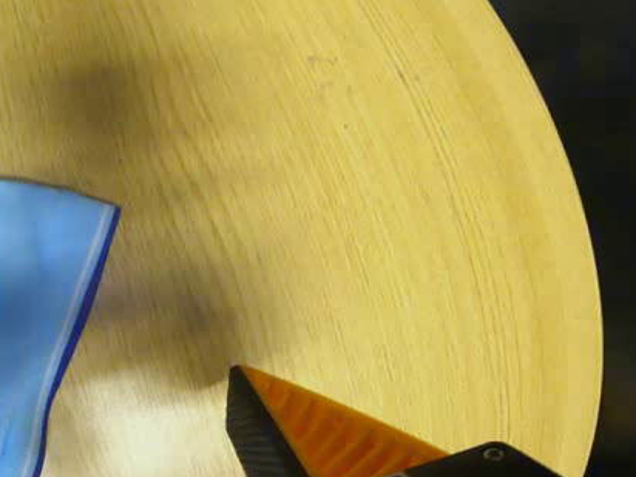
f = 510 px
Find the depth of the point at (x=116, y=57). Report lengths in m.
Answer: Estimated at 0.160 meters.
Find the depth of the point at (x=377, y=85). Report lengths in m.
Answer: Estimated at 0.220 meters.
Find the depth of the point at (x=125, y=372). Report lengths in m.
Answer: Estimated at 0.150 meters.
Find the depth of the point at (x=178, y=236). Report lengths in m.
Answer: Estimated at 0.164 meters.
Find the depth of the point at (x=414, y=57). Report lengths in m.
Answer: Estimated at 0.237 meters.
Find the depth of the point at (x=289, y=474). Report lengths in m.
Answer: Estimated at 0.105 meters.
